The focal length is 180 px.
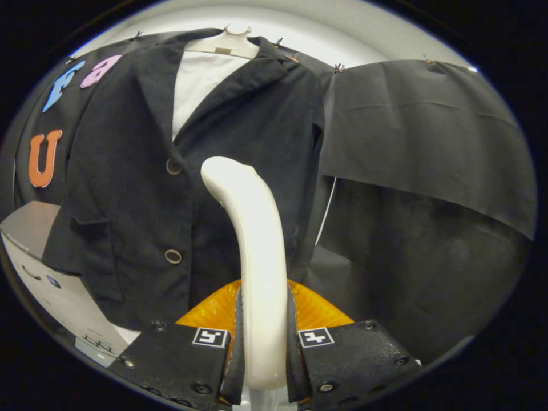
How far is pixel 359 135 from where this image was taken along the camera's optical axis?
24.68 inches

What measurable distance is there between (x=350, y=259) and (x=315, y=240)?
236 millimetres

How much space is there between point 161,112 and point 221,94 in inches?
3.26

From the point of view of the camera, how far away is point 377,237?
0.598 meters

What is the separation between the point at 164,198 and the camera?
0.185 m

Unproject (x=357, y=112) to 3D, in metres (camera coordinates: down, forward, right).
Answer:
(-0.456, 0.632, 0.360)

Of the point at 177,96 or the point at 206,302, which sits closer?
the point at 206,302

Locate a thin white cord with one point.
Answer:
[326, 212]

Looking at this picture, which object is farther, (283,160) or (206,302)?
(283,160)

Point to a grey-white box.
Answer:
(51,274)

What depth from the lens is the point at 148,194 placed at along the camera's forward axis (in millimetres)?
177

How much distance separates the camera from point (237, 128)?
221 mm

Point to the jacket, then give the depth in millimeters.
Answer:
[136,189], 170 millimeters

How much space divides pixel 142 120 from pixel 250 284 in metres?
0.234

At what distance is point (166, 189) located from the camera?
18.5 cm

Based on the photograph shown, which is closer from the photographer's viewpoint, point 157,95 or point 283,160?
point 157,95

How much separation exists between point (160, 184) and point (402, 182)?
618mm

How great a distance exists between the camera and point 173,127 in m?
0.178

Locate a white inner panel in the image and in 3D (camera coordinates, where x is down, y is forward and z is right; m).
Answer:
(197, 85), at (-0.195, 0.187, -0.106)

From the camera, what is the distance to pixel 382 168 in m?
0.542

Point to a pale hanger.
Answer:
[232, 43]

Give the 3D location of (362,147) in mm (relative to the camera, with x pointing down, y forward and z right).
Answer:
(-256, 619, 342)
